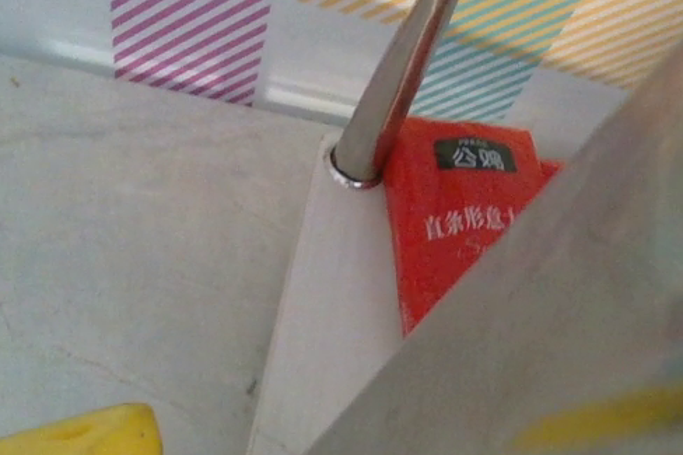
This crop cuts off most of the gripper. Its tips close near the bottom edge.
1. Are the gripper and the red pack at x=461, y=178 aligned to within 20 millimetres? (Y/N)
N
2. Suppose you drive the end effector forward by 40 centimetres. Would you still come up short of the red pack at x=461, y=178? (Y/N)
N
